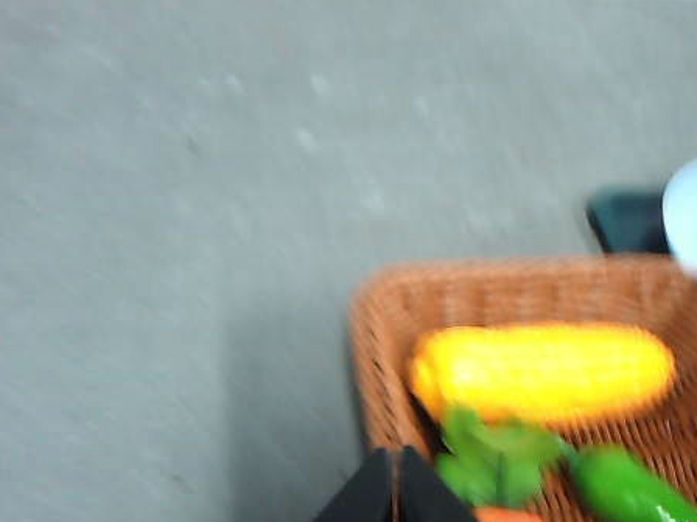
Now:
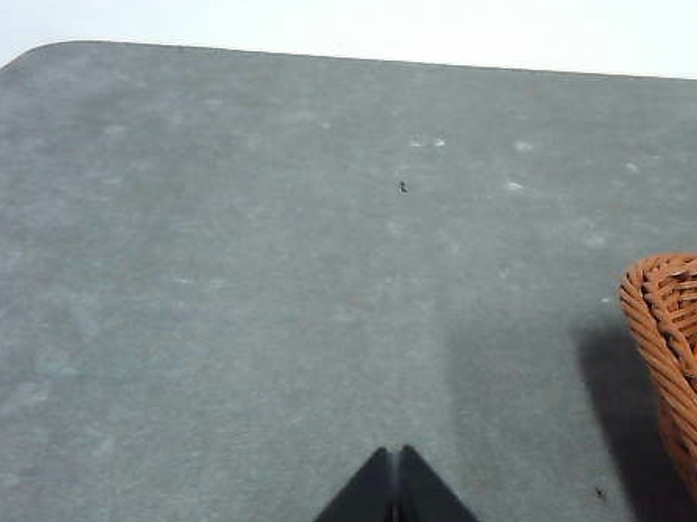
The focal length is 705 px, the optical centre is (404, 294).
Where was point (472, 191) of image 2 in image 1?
[261, 147]
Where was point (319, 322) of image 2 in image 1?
[102, 324]
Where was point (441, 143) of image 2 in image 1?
[233, 82]
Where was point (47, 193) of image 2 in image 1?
out of view
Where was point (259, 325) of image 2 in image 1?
[41, 334]
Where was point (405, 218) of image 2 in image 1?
[192, 187]
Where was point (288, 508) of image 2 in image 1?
out of view
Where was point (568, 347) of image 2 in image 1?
[334, 326]
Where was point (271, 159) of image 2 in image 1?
[50, 117]
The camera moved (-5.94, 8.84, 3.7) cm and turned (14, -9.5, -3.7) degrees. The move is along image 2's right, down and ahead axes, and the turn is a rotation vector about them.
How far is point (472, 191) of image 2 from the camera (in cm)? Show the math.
Match in image 1: (261, 147)
Lens distortion: small
Corrected for the turn = (261, 147) rotated by (-14, 9.5, 3.7) degrees = (386, 318)
Shift in y = 318 - 191 = 127 px
Pixels from centre = 318 - 294 = 24 px
Depth = (focal length * move down - pixels from centre * move ahead) / shift = (705 * 8.84 - 24 * 3.7) / 127 = (6232.2 - 88.8) / 127 = 6143.4 / 127 = 48.4 cm
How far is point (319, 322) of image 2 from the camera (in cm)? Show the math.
Match in image 1: (102, 324)
Lens distortion: small
Corrected for the turn = (102, 324) rotated by (-14, 9.5, 3.7) degrees = (218, 480)
Shift in y = 480 - 322 = 158 px
Pixels from centre = 480 - 294 = 186 px
Depth = (focal length * move down - pixels from centre * move ahead) / shift = (705 * 8.84 - 186 * 3.7) / 158 = (6232.2 - 688.2) / 158 = 5544 / 158 = 35.1 cm
